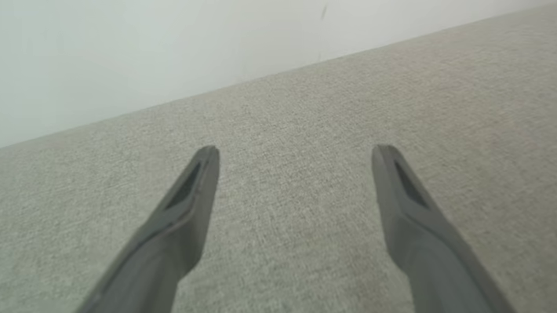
Given the surface at (127, 289) and the surface at (291, 292), return the one closer to the camera.

For the surface at (127, 289) versus the surface at (291, 292), closer to the camera is the surface at (127, 289).

camera to the surface at (261, 19) distance pls
Measure in meters. No need to be exact.

The surface at (261, 19) has a depth from the camera of 0.47 meters.

What distance separates the surface at (512, 100) from the camera (meters)? No need to be exact.

The camera sees the surface at (512, 100) at a depth of 0.21 meters.

How far from the camera would you say the surface at (146, 32) is (meters)? No need to be exact.

Along the camera's viewing axis, the surface at (146, 32) is 0.44 meters out.

